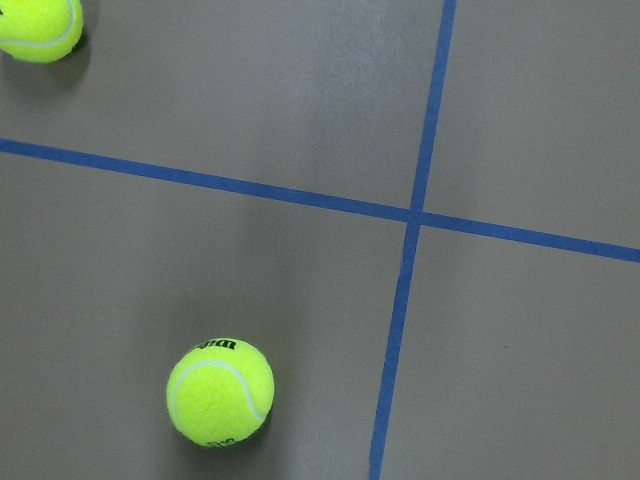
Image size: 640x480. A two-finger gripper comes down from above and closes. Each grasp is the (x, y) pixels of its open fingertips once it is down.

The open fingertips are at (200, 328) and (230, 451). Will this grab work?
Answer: Yes

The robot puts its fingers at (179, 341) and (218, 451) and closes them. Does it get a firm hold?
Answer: Yes

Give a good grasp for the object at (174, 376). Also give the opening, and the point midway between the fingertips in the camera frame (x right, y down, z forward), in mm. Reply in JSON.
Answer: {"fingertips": [[176, 343], [274, 431]], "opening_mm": 88, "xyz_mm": [-64, 100, 310]}

